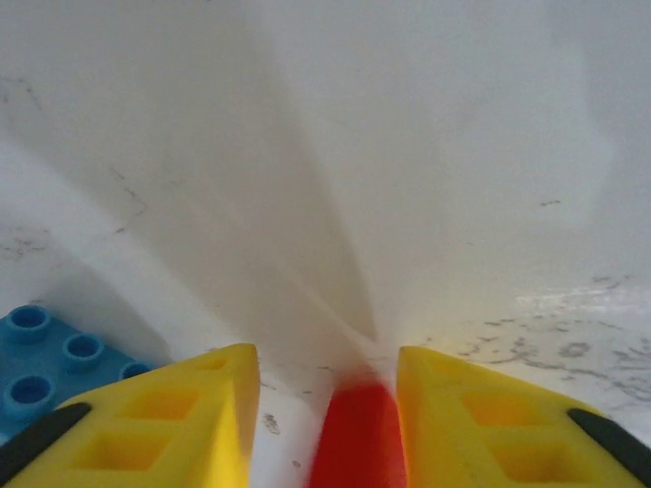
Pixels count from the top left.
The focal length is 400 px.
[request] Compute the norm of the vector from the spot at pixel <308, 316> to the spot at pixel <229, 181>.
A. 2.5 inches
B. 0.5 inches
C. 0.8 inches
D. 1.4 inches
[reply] D.
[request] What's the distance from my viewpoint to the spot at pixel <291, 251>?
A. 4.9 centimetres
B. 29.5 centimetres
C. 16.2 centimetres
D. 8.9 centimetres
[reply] D.
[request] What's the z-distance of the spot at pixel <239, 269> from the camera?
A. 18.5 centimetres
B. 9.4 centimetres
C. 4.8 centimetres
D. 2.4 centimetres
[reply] B.
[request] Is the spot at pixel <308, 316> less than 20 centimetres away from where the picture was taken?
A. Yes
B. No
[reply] A.
